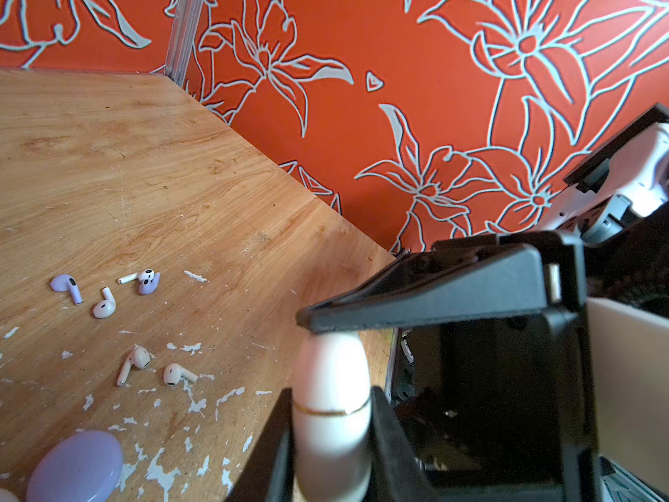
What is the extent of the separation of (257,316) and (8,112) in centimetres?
41.3

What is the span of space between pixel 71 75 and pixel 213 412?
58.0 centimetres

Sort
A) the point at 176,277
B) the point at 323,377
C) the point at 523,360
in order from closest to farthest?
1. the point at 323,377
2. the point at 523,360
3. the point at 176,277

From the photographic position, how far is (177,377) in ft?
0.873

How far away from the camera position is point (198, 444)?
0.253 m

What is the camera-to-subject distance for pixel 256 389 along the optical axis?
310 millimetres

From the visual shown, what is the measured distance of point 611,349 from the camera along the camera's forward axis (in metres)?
0.096

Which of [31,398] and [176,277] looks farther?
[176,277]

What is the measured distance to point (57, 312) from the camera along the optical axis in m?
0.255

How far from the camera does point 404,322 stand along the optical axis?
88 mm

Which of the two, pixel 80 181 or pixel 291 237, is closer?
pixel 80 181

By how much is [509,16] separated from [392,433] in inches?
26.81

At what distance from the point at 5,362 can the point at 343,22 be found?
0.690 metres

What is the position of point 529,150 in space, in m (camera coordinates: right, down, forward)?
(0.403, -0.195, 0.582)

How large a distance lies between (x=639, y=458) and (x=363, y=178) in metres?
0.657

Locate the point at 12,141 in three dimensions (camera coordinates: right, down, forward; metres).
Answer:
(-0.396, -0.126, 0.334)

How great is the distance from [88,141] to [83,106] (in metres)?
0.091

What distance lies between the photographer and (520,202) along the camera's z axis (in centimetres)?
63.1

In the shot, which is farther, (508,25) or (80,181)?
(508,25)

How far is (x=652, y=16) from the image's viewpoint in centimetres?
45.3

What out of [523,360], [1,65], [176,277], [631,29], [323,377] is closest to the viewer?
[323,377]

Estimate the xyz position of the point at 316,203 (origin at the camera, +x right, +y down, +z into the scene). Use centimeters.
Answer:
(-4.1, -10.6, 65.3)

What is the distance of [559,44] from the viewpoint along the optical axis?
497 millimetres
